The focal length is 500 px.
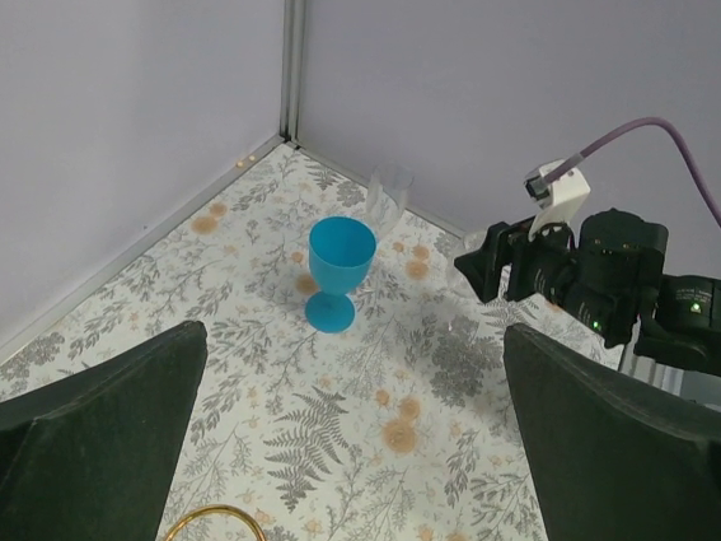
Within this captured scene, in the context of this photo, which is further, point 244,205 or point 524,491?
point 244,205

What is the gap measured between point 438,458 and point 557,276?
290mm

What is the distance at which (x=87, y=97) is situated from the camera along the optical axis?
575 mm

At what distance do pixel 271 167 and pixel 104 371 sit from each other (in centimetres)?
85.4

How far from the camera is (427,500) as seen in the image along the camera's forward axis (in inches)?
23.73

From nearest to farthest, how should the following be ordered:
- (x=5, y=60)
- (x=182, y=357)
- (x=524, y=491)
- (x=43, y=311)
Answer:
(x=182, y=357) < (x=5, y=60) < (x=524, y=491) < (x=43, y=311)

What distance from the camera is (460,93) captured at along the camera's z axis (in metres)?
0.776

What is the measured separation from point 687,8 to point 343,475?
0.681 meters

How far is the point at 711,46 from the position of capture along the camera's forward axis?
1.866 ft

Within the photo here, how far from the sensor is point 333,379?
0.682 metres

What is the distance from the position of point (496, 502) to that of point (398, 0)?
711 millimetres

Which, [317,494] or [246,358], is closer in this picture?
[317,494]

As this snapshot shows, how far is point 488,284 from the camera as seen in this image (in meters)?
0.560

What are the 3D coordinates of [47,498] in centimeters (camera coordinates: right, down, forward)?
(-4.8, 3.5, 7.6)

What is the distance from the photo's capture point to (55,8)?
493mm

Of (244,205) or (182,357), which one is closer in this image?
(182,357)

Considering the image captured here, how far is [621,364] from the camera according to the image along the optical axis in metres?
0.770

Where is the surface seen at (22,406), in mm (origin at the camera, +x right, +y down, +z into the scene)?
(-58, 23, 85)

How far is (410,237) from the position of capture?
866 mm

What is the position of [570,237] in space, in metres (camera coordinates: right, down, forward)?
(0.228, -0.036, 0.534)

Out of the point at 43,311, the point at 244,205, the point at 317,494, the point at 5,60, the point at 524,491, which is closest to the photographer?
the point at 5,60

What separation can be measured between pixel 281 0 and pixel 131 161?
0.361 m

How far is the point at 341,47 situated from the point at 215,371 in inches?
22.21
